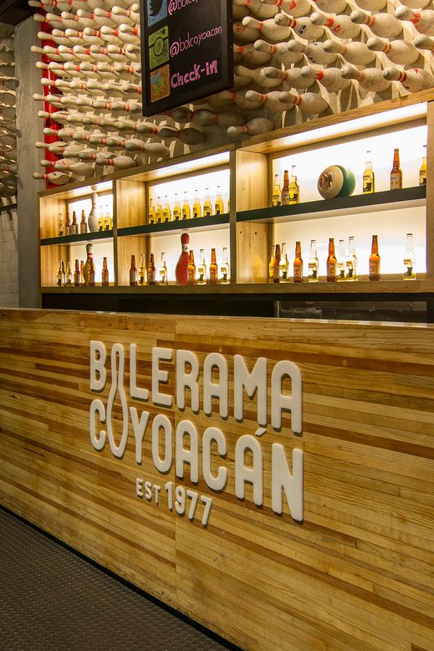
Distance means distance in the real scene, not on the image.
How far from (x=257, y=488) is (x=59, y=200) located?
487 centimetres

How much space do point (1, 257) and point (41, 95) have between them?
7.73 ft

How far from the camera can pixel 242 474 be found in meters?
1.77

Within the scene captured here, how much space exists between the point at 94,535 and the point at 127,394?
571mm

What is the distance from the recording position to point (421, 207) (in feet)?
11.2

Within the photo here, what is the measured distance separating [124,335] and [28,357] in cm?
74

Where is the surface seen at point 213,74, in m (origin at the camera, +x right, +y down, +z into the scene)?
(-0.02, -1.41, 3.77)

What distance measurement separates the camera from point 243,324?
1.75 meters

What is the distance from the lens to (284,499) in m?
1.65

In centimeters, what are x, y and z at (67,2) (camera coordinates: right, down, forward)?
(-114, -246, 503)

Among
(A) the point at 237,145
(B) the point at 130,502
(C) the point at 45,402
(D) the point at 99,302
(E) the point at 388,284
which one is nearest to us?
(B) the point at 130,502

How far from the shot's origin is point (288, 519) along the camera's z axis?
164 cm

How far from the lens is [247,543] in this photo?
175 centimetres

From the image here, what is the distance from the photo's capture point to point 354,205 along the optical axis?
3394 millimetres

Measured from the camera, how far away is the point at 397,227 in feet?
11.6

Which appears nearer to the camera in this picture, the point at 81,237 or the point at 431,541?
the point at 431,541

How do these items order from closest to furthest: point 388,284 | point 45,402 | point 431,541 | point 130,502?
1. point 431,541
2. point 130,502
3. point 45,402
4. point 388,284

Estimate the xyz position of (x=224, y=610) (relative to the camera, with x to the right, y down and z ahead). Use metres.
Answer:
(0.02, 0.79, 1.82)

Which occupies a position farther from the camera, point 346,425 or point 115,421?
point 115,421

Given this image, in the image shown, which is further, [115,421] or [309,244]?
[309,244]

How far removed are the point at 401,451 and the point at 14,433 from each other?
195cm

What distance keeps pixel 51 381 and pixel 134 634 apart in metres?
1.07

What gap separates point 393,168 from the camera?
11.4 ft
